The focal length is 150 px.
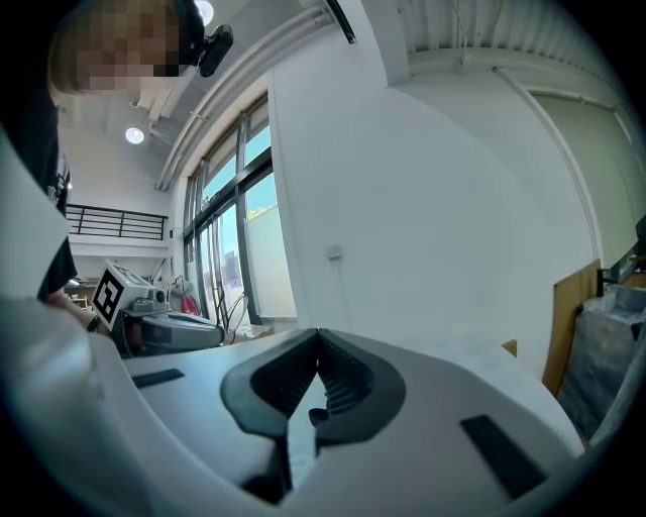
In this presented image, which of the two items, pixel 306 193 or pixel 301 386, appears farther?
pixel 306 193

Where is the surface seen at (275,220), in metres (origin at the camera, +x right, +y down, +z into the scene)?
(-0.521, -0.375, 1.613)

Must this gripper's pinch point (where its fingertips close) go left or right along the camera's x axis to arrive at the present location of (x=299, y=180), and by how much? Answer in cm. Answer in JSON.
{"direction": "left", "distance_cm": 17.0}

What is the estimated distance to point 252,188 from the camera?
73.57 inches

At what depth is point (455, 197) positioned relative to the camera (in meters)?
0.627

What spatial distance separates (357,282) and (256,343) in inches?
33.03

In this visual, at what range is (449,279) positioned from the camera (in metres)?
0.643

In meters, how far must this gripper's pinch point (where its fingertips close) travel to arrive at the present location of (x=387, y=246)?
0.789

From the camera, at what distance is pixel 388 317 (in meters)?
0.781

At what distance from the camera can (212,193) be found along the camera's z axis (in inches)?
95.60

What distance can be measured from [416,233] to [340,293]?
552 mm

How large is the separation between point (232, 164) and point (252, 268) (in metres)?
1.877

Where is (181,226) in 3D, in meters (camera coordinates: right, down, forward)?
(-3.421, -0.680, 2.877)

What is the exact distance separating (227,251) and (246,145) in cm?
174.7

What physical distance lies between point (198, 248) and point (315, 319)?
9.359ft

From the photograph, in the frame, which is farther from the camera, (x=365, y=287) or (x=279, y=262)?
(x=279, y=262)

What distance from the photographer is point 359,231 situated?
2.869 feet

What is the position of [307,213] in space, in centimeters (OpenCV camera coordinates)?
(-10.6, -28.8, 104.2)

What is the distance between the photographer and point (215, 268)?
2.137 m

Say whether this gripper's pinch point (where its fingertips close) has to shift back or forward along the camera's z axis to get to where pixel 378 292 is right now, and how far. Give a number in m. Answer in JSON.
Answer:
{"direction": "forward", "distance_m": 0.708}

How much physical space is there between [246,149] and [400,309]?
9.393 feet

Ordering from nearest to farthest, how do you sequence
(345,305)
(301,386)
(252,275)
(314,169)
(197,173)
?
(301,386)
(345,305)
(314,169)
(252,275)
(197,173)

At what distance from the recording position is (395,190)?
780 millimetres

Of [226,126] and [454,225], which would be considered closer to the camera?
[454,225]

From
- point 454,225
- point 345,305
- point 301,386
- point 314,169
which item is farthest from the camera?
point 314,169

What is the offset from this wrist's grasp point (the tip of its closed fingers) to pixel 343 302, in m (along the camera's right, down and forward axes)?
(0.137, 0.240, 0.799)

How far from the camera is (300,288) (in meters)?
1.034
